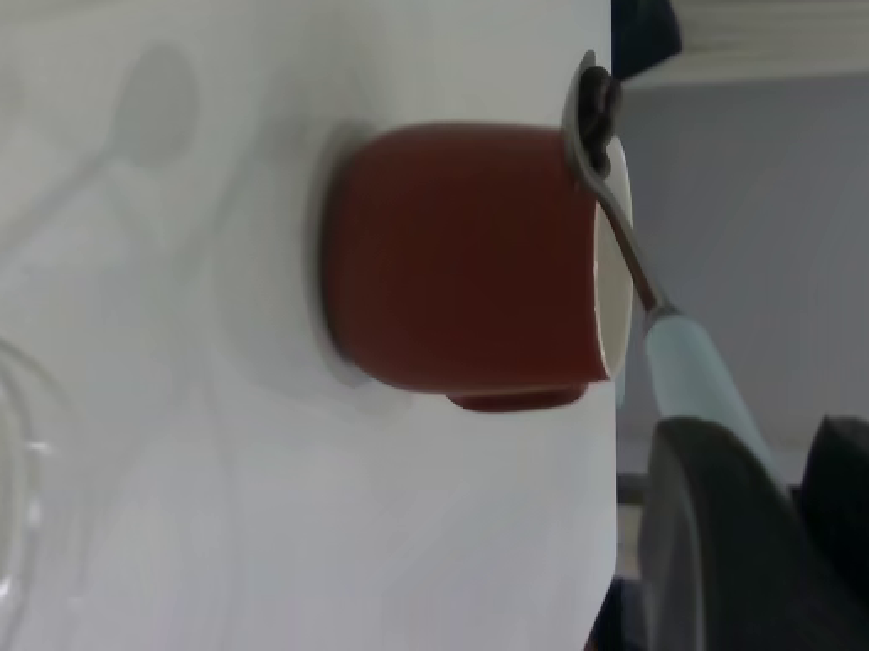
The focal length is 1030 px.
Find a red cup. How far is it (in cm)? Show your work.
Location: (465, 258)
Edge pixels: (320, 273), (596, 259)
Size in pixels = √((596 - 320)² + (273 - 259)²) = 276 px
Real size ≈ 8.7 cm
Distance from the camera = focal length · real size / size in pixels = 1030 · 8.7 / 276 = 32.5 cm
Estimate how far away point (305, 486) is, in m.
0.32
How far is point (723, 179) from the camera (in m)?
1.45
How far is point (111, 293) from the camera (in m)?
0.23
